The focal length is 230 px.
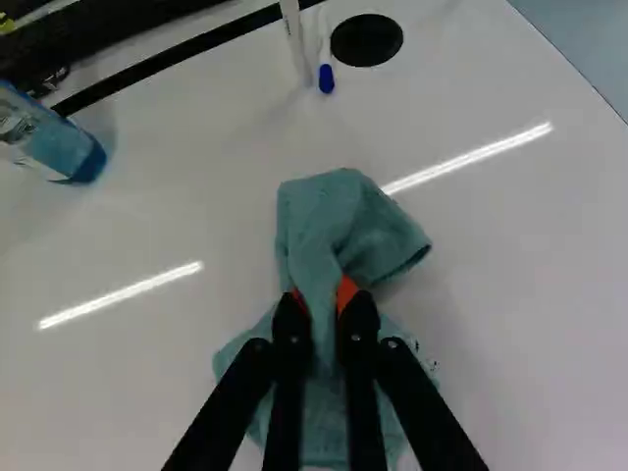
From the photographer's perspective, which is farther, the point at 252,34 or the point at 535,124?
the point at 252,34

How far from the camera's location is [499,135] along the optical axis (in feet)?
0.774

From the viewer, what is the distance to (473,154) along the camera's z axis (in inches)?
9.21

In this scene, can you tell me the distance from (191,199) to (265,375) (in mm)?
216

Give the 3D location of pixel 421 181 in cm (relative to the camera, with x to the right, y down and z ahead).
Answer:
(9.8, -6.2, 23.3)

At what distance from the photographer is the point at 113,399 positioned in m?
0.212

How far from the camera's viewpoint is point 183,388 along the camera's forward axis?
0.208 meters

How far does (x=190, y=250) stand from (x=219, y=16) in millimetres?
342

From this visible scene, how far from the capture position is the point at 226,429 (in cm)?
9.0

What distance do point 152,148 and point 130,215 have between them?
0.284 ft

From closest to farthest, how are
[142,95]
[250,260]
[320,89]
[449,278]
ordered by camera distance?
[449,278], [250,260], [320,89], [142,95]

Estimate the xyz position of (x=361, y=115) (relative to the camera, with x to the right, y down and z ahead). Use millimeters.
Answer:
(43, -143, 261)

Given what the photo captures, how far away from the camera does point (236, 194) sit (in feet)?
0.828

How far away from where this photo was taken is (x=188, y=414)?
20.2 centimetres

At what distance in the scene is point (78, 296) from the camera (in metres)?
0.242

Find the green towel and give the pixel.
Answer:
(329, 231)

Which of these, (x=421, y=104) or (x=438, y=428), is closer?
(x=438, y=428)

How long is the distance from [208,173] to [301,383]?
24.4cm
